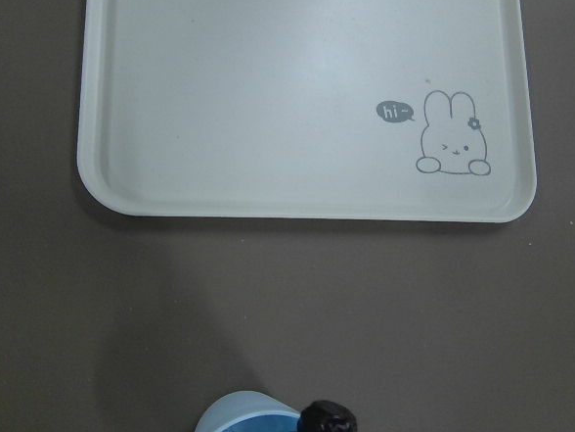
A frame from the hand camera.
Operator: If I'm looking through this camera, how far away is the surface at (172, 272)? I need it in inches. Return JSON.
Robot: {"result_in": 10.6}
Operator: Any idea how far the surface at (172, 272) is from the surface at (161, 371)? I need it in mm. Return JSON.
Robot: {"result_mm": 56}
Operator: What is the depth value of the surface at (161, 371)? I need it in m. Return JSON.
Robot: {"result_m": 0.260}
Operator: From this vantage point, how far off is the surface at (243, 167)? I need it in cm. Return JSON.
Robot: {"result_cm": 28.7}
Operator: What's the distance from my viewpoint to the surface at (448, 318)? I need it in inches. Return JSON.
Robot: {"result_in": 12.0}
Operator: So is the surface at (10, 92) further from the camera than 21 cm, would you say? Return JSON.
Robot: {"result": true}
